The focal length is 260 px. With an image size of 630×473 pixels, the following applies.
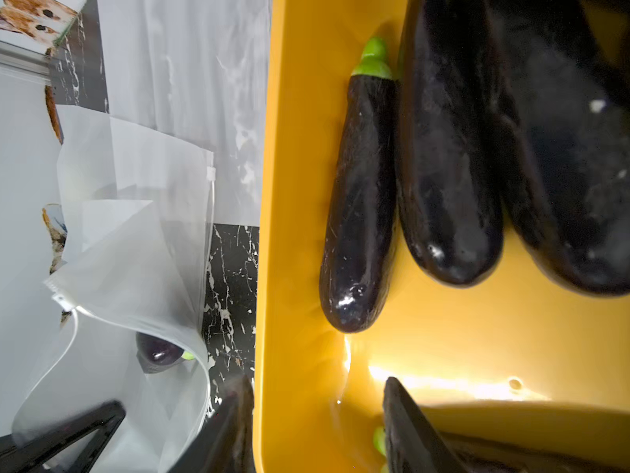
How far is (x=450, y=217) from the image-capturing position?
11.1 centimetres

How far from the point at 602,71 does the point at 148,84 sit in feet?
1.242

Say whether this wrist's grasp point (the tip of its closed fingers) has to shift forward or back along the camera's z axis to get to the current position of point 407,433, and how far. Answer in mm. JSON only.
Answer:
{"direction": "back", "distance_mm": 28}

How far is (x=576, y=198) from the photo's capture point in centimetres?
8.9

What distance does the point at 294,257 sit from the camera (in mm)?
148

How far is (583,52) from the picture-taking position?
89 millimetres

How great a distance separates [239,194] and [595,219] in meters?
0.230

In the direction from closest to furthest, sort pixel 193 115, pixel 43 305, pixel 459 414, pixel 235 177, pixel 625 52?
pixel 625 52 < pixel 459 414 < pixel 235 177 < pixel 193 115 < pixel 43 305

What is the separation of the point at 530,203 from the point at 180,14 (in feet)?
1.081

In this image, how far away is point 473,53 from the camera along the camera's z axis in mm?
115

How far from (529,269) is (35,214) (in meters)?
0.777

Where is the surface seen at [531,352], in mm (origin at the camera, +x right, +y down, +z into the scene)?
(110, 55, 131)

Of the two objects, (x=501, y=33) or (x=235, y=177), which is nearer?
(x=501, y=33)

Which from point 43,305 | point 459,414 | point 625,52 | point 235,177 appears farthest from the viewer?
point 43,305

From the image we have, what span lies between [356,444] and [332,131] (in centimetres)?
19.9

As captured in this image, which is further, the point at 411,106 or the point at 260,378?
the point at 260,378

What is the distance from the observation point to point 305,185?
0.471 feet

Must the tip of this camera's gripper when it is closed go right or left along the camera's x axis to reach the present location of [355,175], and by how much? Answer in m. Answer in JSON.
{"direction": "right", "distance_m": 0.020}

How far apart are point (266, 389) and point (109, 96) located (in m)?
0.416

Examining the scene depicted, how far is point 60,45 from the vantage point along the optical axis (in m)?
0.453

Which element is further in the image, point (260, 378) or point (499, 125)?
point (260, 378)

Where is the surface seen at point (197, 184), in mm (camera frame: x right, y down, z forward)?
(-123, -50, 280)

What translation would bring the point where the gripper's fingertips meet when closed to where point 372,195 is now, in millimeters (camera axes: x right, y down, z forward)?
(28, -72, 44)

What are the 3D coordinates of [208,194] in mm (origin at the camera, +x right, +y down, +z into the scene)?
(-109, -40, 272)

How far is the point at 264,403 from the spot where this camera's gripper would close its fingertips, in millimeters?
72

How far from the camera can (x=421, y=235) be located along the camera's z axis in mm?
121

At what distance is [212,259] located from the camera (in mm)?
282
